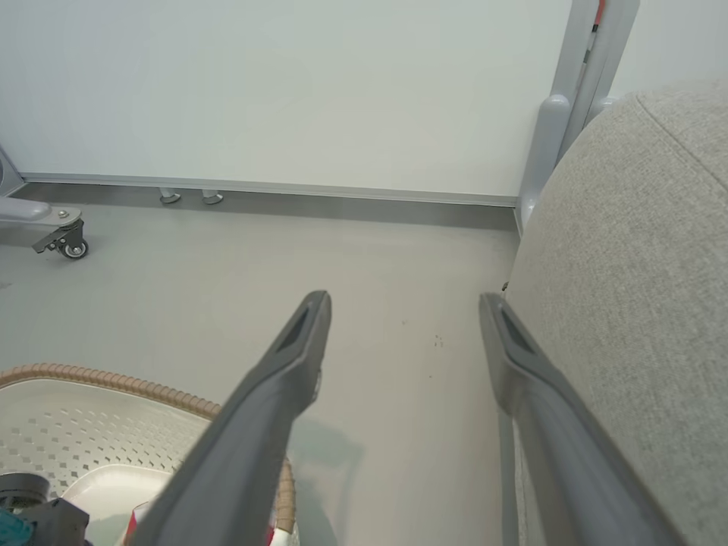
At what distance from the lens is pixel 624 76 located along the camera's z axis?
440 millimetres

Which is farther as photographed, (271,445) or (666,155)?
(666,155)

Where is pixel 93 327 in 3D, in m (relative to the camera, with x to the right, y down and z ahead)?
(-0.380, 0.077, 0.542)

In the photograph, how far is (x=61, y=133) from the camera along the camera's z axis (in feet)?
2.14

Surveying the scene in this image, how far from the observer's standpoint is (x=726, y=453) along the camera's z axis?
9.4 centimetres

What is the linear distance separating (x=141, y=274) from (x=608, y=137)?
650 mm

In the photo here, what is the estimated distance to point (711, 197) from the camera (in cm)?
13.9

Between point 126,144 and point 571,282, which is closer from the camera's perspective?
point 571,282

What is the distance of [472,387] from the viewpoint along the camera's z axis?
0.43 metres

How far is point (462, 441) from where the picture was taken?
38.5cm

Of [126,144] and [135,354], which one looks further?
[126,144]

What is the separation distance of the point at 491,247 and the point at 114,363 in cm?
56.8

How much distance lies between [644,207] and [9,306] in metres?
0.80

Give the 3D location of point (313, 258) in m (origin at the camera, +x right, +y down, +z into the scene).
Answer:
(-0.081, -0.022, 0.615)

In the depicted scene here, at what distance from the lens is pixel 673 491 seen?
0.10 m

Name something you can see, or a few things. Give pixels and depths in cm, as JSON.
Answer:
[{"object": "seat", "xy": [702, 265], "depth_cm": 12.7}]

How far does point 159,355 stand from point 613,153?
1.755ft

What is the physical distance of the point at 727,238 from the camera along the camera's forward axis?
0.12 m
